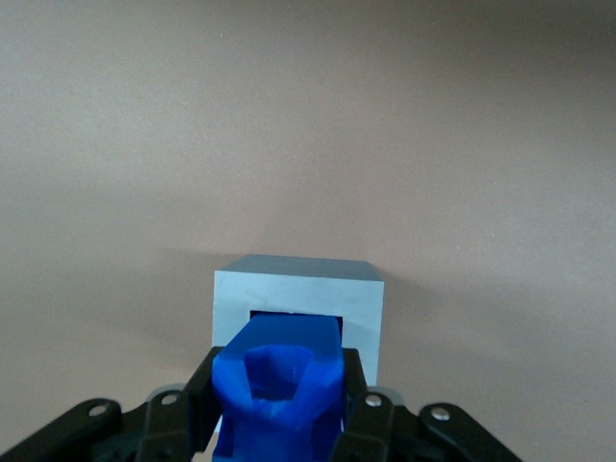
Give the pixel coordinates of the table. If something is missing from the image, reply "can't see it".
(308, 125)
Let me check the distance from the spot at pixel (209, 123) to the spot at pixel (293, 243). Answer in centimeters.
10.7 cm
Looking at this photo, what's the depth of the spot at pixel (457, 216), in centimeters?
26.9 cm
